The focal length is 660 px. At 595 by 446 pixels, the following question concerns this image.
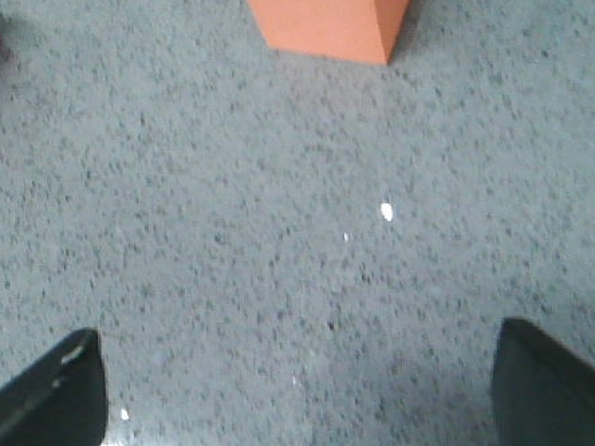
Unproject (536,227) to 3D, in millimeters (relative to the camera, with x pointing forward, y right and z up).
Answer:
(271, 98, -2)

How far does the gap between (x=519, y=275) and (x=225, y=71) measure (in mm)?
170

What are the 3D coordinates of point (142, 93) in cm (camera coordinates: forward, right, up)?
(33.4, -7.9, 6.6)

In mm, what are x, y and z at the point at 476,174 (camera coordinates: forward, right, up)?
(283, 77, 21)

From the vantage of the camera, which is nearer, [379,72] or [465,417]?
[465,417]

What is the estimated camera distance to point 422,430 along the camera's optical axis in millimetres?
254

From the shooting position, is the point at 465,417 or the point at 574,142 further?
the point at 574,142

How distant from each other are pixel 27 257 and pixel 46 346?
4.5 centimetres

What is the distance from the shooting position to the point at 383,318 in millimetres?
271

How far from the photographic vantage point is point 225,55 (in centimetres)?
33.2

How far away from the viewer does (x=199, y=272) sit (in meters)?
0.295

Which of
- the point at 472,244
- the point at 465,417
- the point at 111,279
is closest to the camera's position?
the point at 465,417

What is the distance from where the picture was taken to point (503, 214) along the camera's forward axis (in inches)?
10.83

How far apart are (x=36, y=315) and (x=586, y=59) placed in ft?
0.891

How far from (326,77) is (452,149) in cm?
7.1

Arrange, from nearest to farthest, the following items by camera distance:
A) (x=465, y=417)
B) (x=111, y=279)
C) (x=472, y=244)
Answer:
(x=465, y=417)
(x=472, y=244)
(x=111, y=279)

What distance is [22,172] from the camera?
0.333 meters

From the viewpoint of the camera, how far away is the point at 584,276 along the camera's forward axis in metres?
0.260

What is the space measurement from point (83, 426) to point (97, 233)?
0.217 m

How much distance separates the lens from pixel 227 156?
31.2 centimetres

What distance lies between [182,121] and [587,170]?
186mm

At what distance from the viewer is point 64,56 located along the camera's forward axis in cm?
35.3

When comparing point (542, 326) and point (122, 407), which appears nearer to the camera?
point (542, 326)
